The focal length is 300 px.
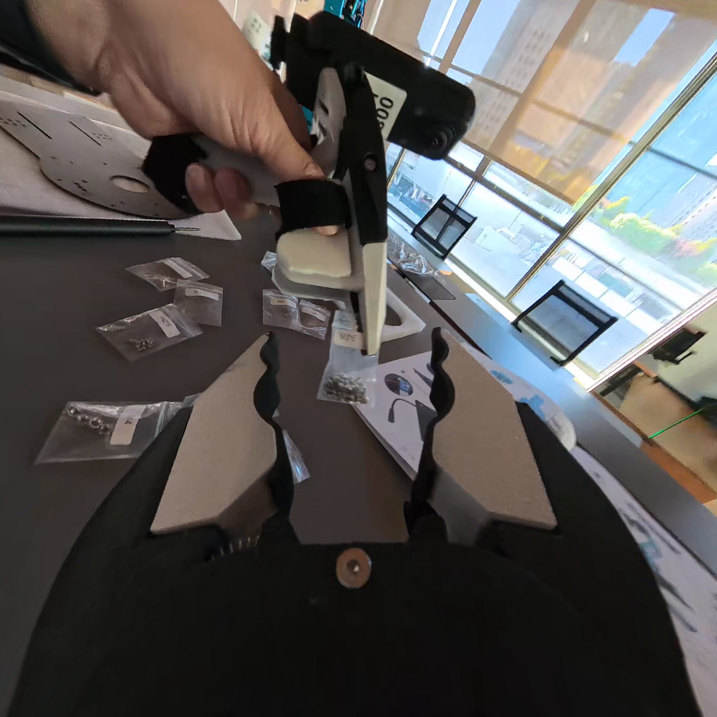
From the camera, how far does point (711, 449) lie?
2.572 metres

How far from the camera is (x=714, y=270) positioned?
2.318 m

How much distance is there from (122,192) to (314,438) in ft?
1.243

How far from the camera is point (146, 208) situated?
35.9 cm

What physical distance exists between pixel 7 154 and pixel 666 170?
376.7 centimetres

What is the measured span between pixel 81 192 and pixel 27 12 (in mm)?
284

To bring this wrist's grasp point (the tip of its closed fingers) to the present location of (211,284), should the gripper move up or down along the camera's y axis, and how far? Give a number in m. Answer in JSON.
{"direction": "up", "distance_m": 0.064}

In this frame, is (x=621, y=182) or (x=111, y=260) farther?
(x=621, y=182)

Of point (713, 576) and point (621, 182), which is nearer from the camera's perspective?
point (713, 576)

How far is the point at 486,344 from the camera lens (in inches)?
20.72

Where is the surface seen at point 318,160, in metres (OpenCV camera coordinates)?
(-0.024, -0.117, 0.178)

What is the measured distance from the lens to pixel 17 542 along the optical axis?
0.135m

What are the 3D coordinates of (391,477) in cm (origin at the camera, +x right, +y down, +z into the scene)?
(2.7, 9.7, 24.4)

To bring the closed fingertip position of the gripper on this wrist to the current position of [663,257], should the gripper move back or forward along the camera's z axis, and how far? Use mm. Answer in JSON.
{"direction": "forward", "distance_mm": 2354}

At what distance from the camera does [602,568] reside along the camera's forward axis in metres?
0.053

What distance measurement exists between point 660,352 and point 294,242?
519.5 centimetres

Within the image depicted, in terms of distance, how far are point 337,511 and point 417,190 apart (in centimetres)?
462.6

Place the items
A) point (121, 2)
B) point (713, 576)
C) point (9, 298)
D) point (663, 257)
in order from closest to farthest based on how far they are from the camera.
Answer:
point (121, 2)
point (9, 298)
point (713, 576)
point (663, 257)

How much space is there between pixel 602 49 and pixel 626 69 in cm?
29.3

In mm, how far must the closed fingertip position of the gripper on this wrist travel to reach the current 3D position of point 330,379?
49

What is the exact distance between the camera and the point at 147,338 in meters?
0.239

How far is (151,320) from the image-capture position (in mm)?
252

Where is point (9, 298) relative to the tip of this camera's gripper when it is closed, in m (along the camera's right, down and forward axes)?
(-0.246, -0.029, 0.060)

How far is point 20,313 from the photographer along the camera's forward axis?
0.209 meters

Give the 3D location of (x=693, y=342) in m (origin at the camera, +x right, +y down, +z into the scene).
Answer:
(3.748, -0.178, 3.367)

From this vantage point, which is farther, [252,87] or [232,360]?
[232,360]

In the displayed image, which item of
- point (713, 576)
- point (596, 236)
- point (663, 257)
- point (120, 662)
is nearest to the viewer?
point (120, 662)
